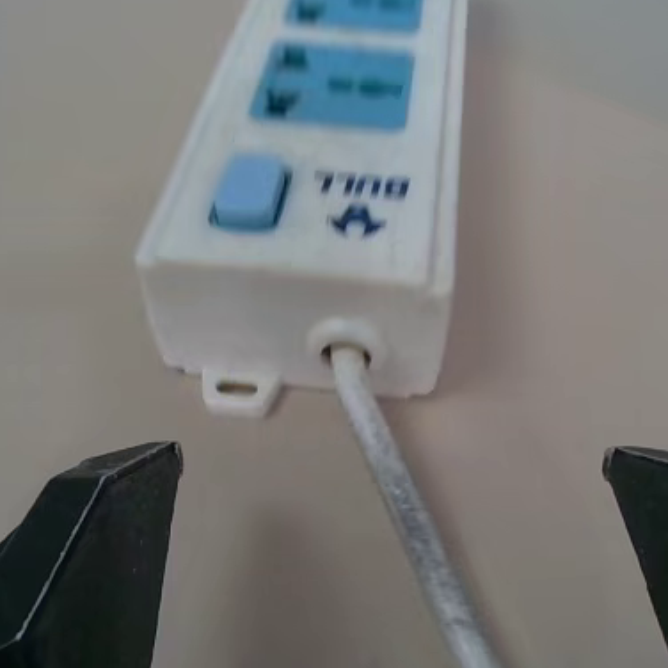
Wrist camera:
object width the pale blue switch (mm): 14
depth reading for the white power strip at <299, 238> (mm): 140
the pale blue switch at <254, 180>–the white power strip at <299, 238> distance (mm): 17
